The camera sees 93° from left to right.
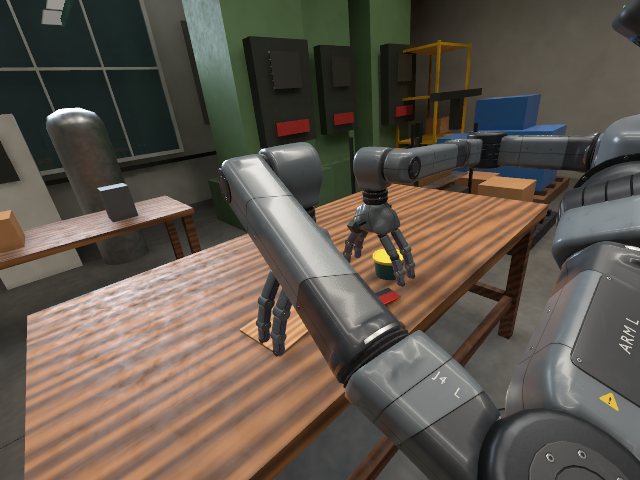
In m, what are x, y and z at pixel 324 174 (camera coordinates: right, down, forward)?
(0.058, -0.840, 3.894)

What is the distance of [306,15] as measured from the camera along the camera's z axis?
11.559 ft

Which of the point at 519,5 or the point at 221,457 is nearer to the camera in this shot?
the point at 221,457

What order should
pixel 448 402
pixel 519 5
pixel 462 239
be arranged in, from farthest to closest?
pixel 519 5 > pixel 462 239 > pixel 448 402

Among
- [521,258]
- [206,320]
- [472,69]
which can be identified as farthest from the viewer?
[472,69]

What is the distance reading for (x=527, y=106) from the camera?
334.6 cm

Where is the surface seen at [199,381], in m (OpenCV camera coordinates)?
(-0.268, 0.314, 0.675)

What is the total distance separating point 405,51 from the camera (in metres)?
4.13

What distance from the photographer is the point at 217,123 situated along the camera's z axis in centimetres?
356.2

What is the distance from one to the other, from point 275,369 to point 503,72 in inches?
219.04

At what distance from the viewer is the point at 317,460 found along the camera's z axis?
4.047ft

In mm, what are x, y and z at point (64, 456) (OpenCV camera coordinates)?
(-462, 391, 549)

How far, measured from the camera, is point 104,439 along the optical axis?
571mm

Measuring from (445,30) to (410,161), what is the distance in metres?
5.71

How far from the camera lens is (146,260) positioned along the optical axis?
319.3 cm

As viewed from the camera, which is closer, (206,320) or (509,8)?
(206,320)

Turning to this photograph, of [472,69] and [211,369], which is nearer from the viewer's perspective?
[211,369]

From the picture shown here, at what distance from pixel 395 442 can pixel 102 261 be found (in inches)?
152.71

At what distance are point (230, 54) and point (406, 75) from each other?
2540 millimetres

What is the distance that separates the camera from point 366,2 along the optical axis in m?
3.83

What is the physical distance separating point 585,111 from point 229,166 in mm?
5406

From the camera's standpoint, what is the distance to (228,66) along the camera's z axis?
298.4 cm

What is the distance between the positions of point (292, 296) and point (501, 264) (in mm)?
2610
